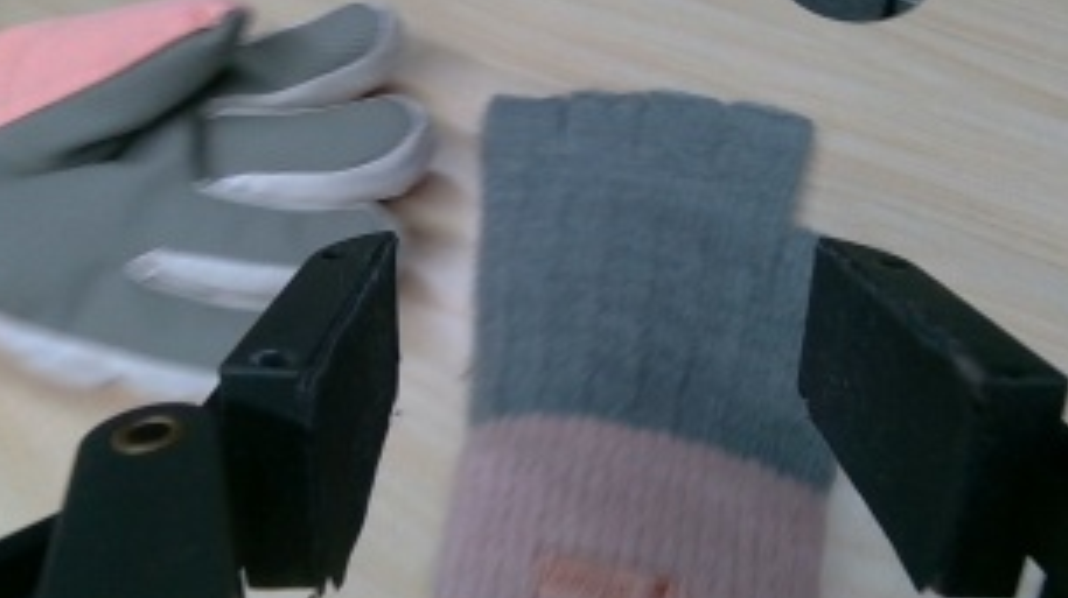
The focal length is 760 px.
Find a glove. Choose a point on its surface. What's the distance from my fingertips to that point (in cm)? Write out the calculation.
Where the fingertips would meet: at (587, 274), depth: about 11.2 cm
Glove: at (92, 225), depth: about 19.7 cm
Ahead = object depth - fingertip depth = 19.7 - 11.2 = 8.5 cm
Right of the fingertips: about -12.2 cm
Down from the fingertips: about -0.8 cm
Straight-line distance = sqrt(ahead^2 + right^2 + down^2) = sqrt(8.5^2 + (-12.2)^2 + (-0.8)^2) = 14.9 cm
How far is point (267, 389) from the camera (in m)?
0.068
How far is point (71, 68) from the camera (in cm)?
20.0
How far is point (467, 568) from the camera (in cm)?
17.9
